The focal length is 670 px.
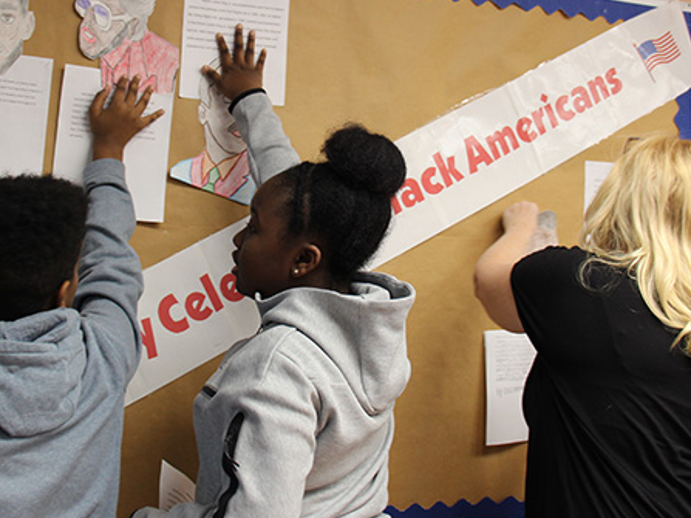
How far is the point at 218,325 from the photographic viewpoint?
133 centimetres

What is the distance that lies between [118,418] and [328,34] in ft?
2.91

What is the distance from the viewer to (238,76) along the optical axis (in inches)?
51.5

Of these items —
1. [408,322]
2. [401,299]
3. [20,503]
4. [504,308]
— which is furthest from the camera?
[408,322]

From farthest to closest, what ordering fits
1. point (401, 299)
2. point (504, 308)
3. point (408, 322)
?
1. point (408, 322)
2. point (504, 308)
3. point (401, 299)

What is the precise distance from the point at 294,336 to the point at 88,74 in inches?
28.3

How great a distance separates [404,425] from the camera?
1.47 meters

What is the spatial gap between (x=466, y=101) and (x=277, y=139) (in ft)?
1.60

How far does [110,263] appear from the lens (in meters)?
1.01

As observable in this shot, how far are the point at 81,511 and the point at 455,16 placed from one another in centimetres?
122

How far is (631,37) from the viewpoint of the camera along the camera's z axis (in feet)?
5.37

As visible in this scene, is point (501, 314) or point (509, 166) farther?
point (509, 166)

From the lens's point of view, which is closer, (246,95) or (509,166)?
(246,95)

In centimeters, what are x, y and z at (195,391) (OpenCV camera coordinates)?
(-30, 26, 132)

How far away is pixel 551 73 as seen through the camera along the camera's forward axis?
1.57 meters

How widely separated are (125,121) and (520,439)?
110cm

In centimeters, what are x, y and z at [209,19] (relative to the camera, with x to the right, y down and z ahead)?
(-28, -48, 132)

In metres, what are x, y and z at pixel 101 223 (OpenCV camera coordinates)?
(-0.39, -0.06, 1.05)

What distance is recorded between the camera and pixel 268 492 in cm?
82

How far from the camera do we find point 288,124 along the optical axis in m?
1.38

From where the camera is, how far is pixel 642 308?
3.30 feet

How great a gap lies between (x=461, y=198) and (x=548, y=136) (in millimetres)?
267

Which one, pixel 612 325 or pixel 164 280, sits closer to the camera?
pixel 612 325
